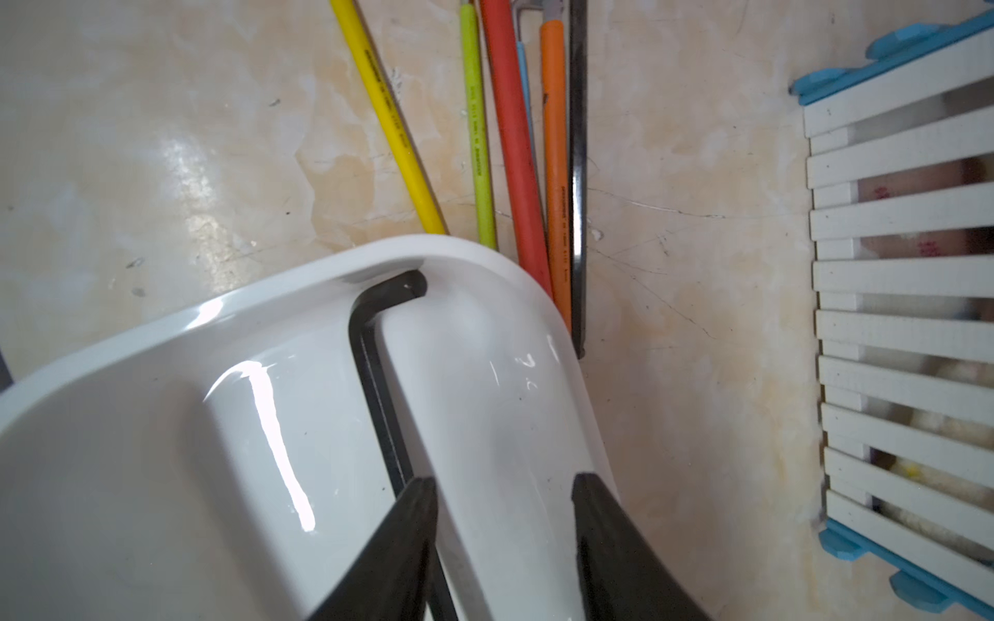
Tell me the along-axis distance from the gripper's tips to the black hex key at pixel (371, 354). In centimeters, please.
6.1cm
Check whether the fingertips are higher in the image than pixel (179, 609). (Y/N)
Y
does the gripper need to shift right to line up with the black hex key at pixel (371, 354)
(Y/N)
N
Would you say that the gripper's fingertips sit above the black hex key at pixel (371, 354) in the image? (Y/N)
N
